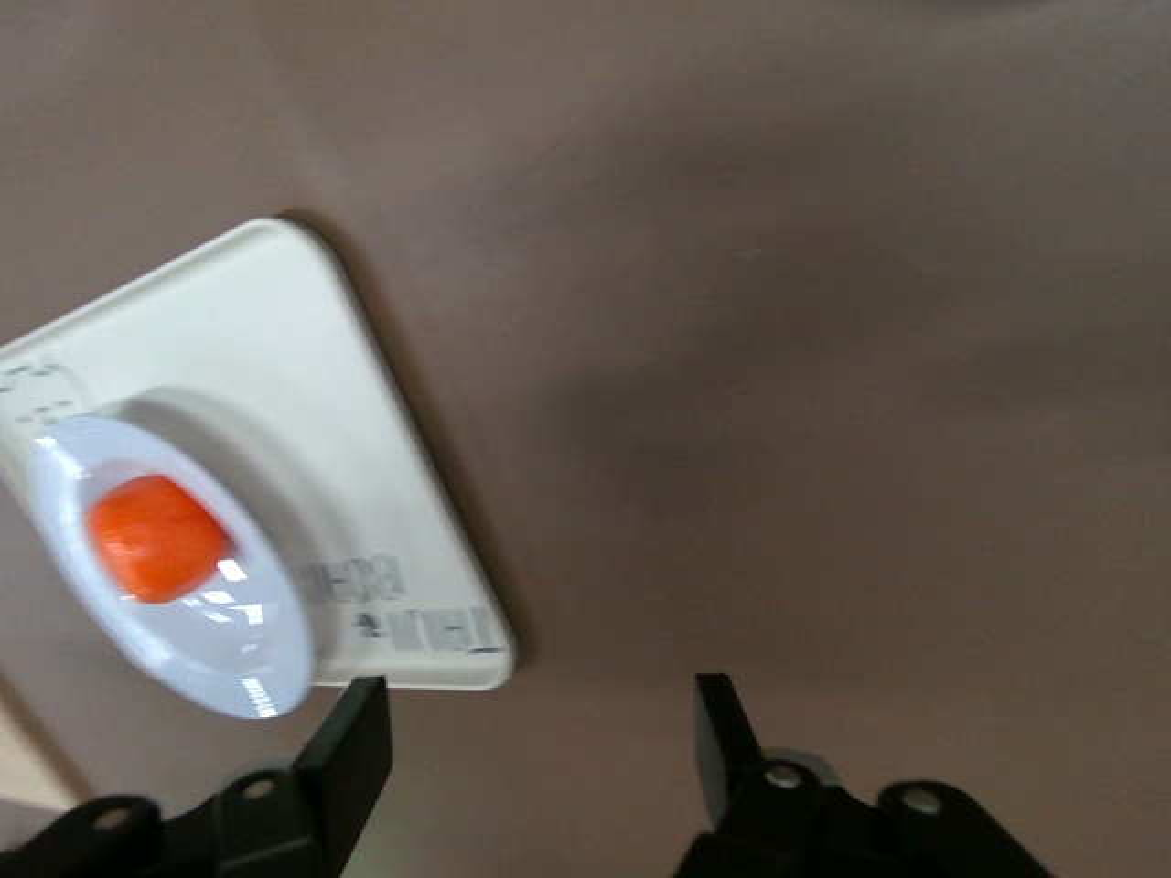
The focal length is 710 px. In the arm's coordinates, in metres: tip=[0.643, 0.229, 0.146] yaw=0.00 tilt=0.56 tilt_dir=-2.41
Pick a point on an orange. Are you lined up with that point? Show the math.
Orange: at (160, 544)
Going straight down, the gripper lands at: (713, 438)
Error right in the picture ≈ -0.303 m
Error up in the picture ≈ -0.107 m
Picture right, in the arm's axes = (cos(yaw), sin(yaw)) = (cos(0.00), sin(0.00)) = (1.000, 0.000)
Picture up, in the arm's axes = (-sin(yaw), cos(yaw)) = (0.000, 1.000)
Move = error right * picture right + error up * picture up = -0.303 * (1.000, 0.000) + (-0.107) * (0.000, 1.000) = (-0.303, -0.107) m
Target = tip + move = (0.643, 0.229) + (-0.303, -0.107) = (0.340, 0.122) m
Distance to move = sqrt((-0.303)^2 + (-0.107)^2) = 0.321 m
Lined up (within 0.02 m)? 0.321 >= 0.02, so no
